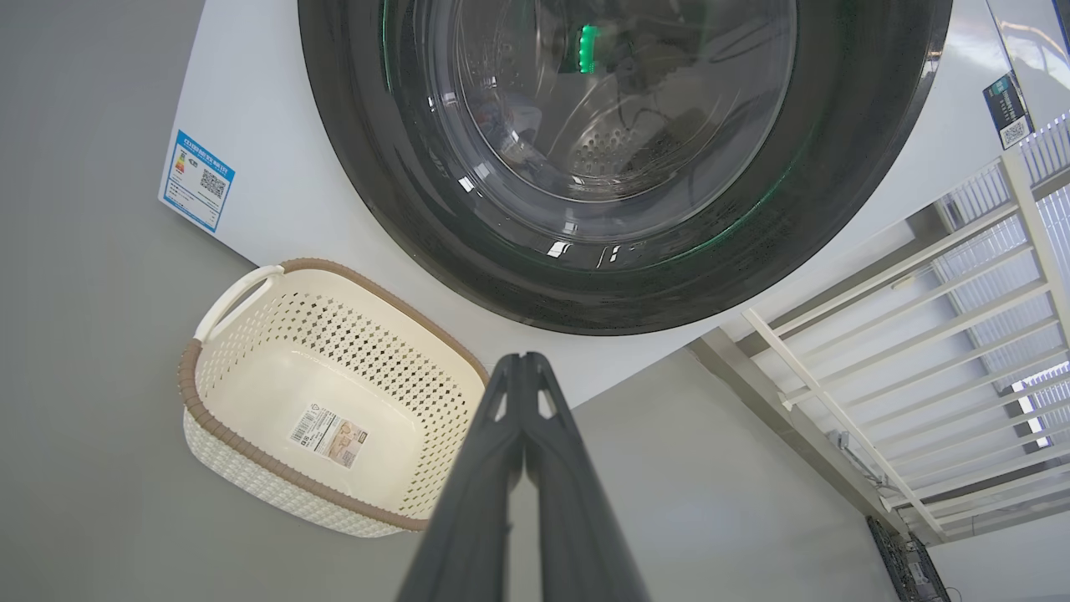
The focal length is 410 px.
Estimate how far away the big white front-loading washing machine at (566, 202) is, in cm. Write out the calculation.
Physical span ≈ 76.3 cm
Opposite edges: (165, 202), (928, 202)
Apparent span = 928 - 165 = 763 px
Distance = focal length · physical span / apparent span = 410 · 76.3 / 763 = 41.0 cm
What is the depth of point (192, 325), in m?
0.418
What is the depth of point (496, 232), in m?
0.381
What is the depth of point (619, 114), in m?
0.352
